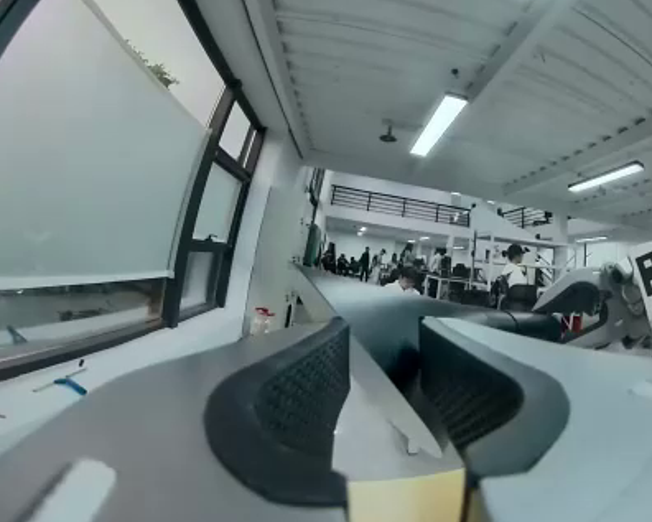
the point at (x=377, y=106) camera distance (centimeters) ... 232.5
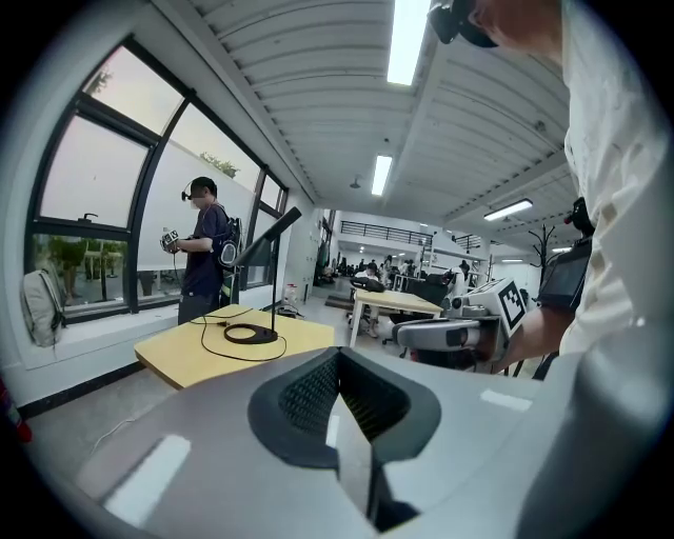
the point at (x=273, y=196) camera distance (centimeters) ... 304.6
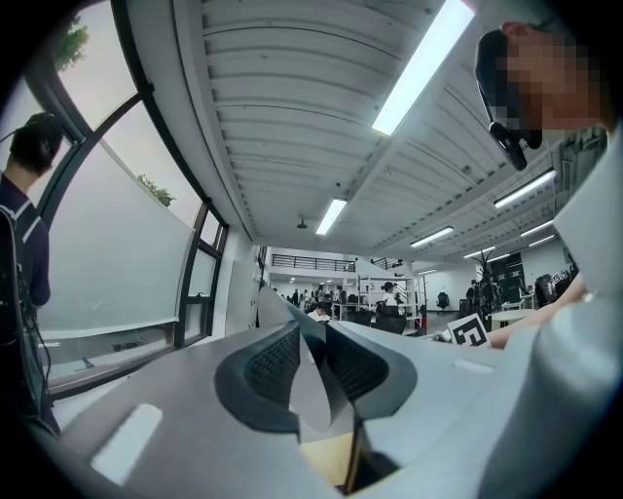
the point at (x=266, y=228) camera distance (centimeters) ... 369.7
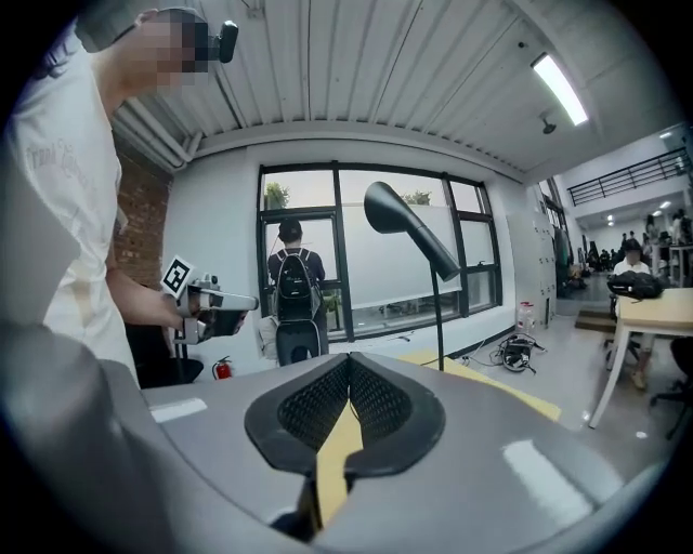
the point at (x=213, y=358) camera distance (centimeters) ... 130.6
